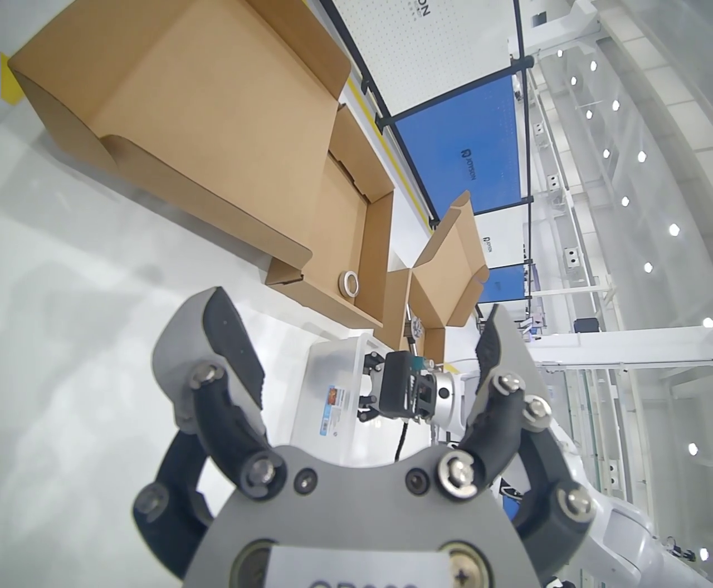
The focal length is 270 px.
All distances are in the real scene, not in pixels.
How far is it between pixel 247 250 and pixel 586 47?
245.48 inches

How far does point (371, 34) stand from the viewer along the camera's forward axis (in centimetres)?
170.3

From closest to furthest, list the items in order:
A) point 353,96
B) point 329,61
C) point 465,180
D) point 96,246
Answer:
1. point 96,246
2. point 329,61
3. point 353,96
4. point 465,180

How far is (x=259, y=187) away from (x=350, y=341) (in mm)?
217

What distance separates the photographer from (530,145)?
220.4 cm

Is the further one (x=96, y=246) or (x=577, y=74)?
(x=577, y=74)

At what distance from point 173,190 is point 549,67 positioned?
748.9 cm

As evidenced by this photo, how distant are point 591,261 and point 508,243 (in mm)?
2995

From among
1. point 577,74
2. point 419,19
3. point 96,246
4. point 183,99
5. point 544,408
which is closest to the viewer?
point 544,408

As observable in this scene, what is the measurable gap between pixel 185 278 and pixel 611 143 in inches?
266.07

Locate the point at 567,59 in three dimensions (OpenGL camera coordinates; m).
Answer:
(3.916, 4.471, -4.555)

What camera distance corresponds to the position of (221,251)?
29.6cm

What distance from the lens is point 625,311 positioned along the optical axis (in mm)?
4631

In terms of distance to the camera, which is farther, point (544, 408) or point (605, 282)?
point (605, 282)

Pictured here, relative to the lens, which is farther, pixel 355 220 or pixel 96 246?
pixel 355 220

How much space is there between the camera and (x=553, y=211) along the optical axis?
509.2cm

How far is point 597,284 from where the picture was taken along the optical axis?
508.7cm

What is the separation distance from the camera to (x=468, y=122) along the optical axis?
7.118ft

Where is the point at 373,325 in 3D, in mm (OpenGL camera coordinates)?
(22, -52, -456)

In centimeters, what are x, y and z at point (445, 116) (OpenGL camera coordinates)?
(69.7, 147.6, -215.3)

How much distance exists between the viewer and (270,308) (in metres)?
0.35

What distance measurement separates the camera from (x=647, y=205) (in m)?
3.92

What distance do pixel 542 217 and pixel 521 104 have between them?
381.3 cm
